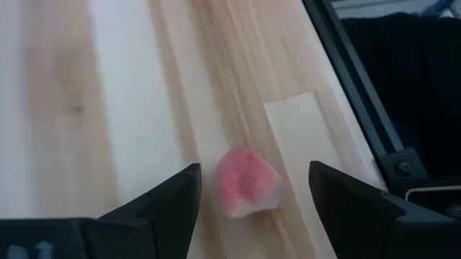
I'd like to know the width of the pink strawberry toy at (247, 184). Roughly 3.1 centimeters.
